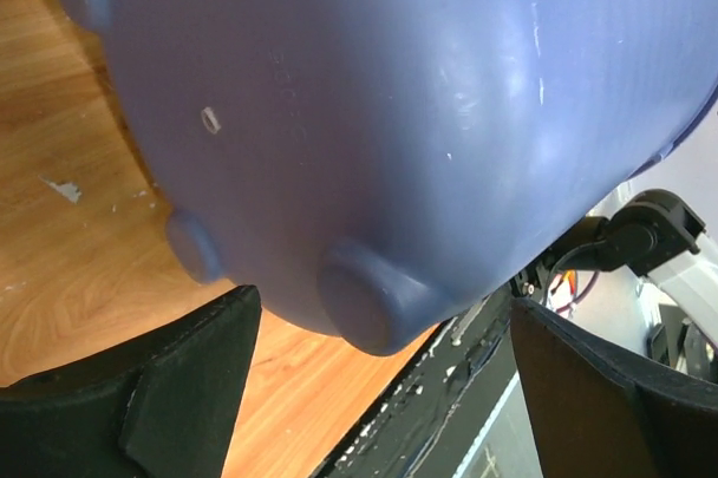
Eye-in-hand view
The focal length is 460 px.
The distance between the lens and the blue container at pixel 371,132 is 0.110 meters.
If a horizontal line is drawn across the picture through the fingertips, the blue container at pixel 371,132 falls above it.
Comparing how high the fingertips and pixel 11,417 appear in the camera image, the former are higher.
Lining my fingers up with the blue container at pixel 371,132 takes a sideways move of 0.003 meters left.
